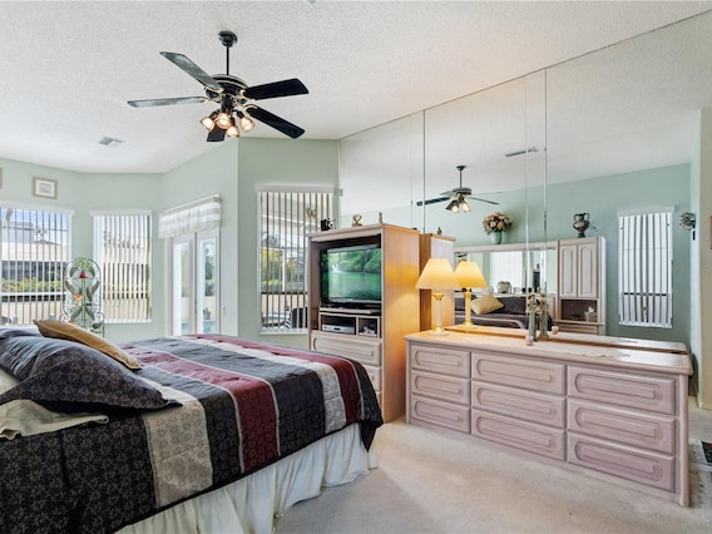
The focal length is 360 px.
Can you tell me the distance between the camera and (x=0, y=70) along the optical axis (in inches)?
111

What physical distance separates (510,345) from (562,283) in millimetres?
707

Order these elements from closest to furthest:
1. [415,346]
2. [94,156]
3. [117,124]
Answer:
[415,346]
[117,124]
[94,156]

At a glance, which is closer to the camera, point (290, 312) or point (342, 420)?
point (342, 420)

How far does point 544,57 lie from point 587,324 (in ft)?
6.81

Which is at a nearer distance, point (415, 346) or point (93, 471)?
point (93, 471)

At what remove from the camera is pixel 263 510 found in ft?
5.50

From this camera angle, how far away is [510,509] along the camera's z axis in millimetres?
1956

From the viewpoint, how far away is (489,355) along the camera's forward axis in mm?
2700

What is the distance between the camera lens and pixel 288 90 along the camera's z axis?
7.61 feet

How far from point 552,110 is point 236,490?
11.4 feet

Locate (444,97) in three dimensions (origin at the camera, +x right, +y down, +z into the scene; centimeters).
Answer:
(82, -158, 336)

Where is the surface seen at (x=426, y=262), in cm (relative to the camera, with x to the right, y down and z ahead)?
(69, -4, 352)

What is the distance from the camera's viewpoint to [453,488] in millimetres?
2145

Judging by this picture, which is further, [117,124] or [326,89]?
[117,124]

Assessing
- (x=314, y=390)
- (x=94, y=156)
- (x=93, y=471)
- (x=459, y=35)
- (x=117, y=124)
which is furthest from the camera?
(x=94, y=156)

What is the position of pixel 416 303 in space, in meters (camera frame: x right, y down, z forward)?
(0.59, 0.36, 3.50)

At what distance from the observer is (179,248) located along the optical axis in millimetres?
5366

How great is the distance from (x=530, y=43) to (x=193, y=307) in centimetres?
477

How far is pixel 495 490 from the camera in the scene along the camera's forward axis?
6.98 ft

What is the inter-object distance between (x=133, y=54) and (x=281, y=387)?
105 inches

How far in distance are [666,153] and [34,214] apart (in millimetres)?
7347

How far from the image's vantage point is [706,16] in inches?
94.0
